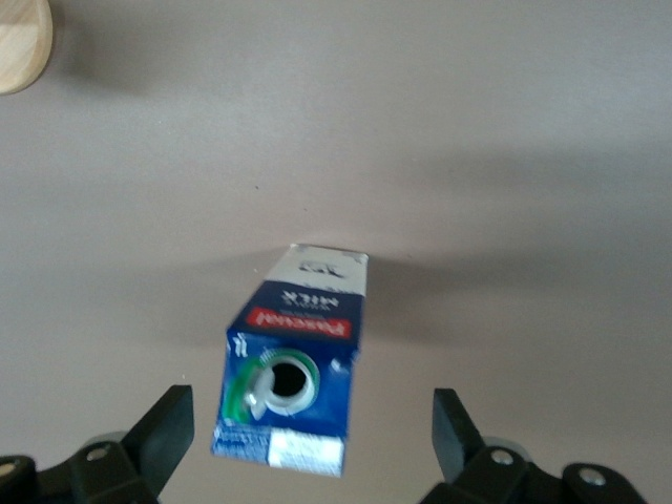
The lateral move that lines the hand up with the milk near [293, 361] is 1.3cm to the left.
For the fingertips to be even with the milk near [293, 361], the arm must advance 4.1cm.
